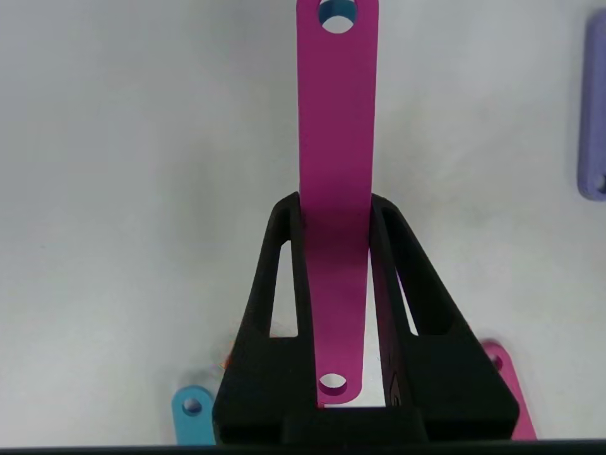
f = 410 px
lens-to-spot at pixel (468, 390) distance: 7.0 centimeters.
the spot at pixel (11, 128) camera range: 19.8 centimeters.
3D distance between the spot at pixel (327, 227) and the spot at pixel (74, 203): 14.4 centimeters.
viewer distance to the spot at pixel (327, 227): 12.2 centimeters.
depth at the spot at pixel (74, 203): 20.0 centimeters.
